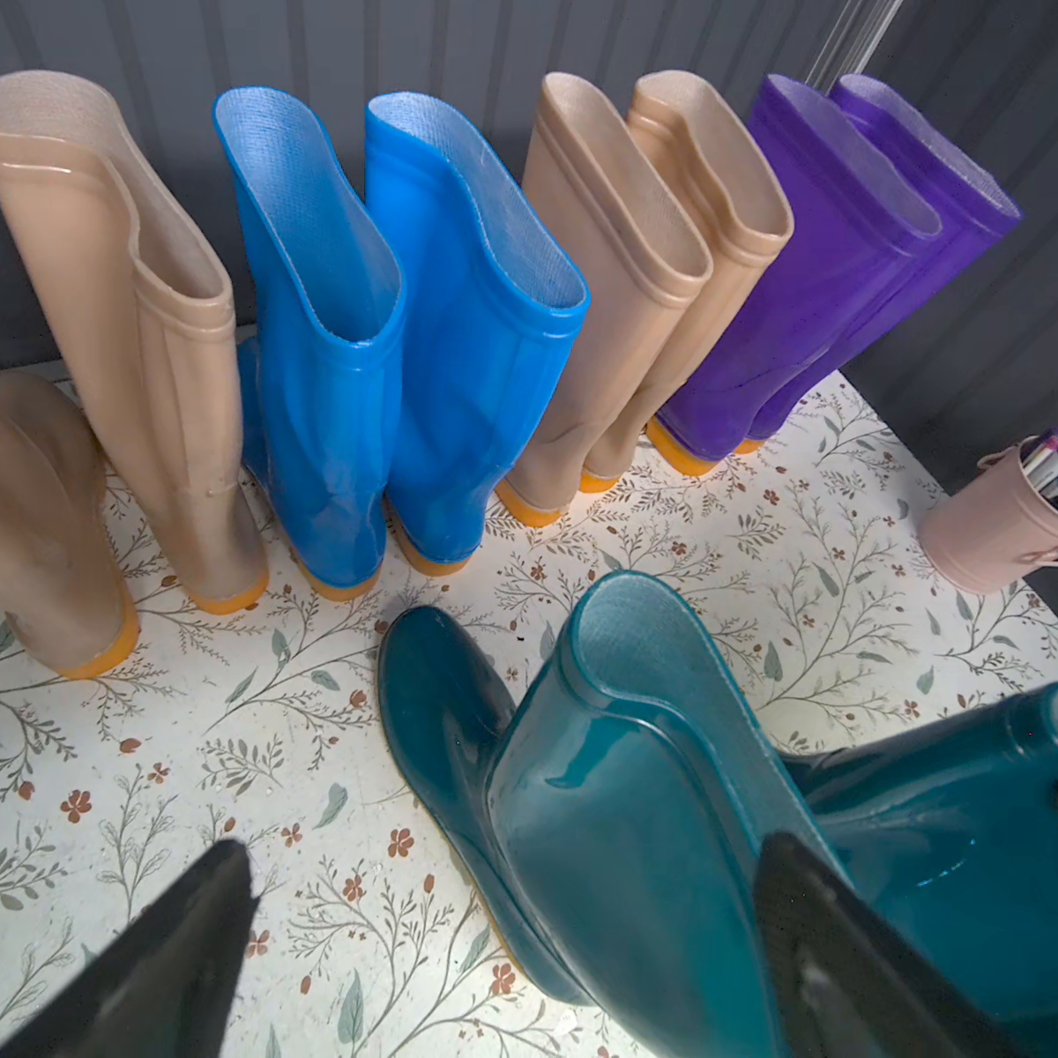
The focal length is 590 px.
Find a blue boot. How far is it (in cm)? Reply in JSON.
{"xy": [320, 365], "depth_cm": 23.6}
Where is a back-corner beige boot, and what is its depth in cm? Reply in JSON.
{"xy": [73, 189], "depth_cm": 25.7}
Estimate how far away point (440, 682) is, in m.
0.390
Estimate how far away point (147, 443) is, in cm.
32.8
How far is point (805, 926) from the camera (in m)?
0.080
